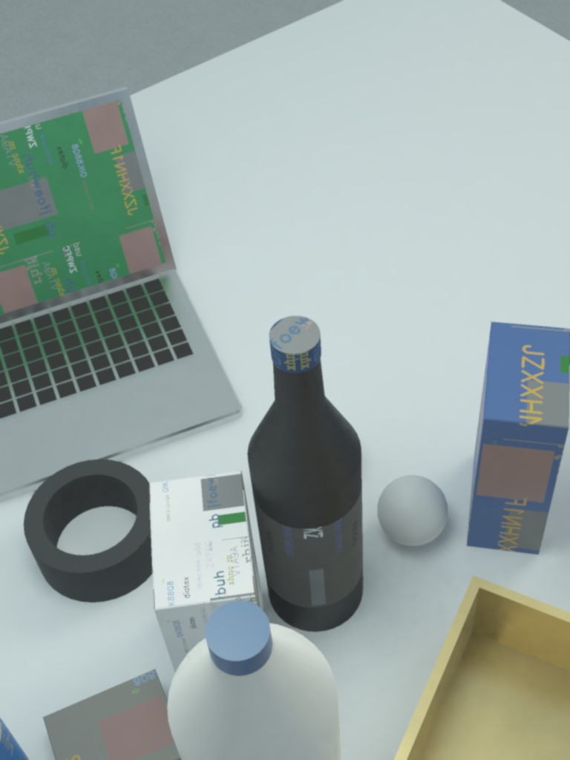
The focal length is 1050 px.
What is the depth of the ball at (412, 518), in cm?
84.0
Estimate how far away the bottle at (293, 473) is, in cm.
69.1
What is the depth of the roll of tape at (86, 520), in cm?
86.4
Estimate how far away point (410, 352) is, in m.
0.994
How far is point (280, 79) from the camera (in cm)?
129.1
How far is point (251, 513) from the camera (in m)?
0.889
